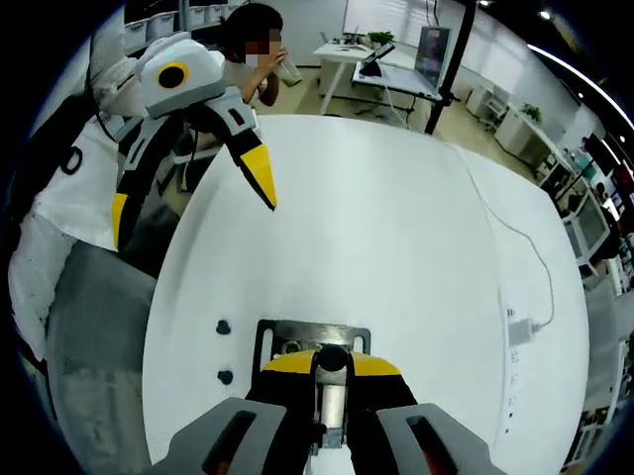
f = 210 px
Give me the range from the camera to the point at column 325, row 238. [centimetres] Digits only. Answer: 29.8
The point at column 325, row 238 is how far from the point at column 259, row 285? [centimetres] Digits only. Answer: 11.2
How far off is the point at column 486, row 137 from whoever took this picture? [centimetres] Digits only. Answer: 232.4
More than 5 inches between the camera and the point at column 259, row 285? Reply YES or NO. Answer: YES.
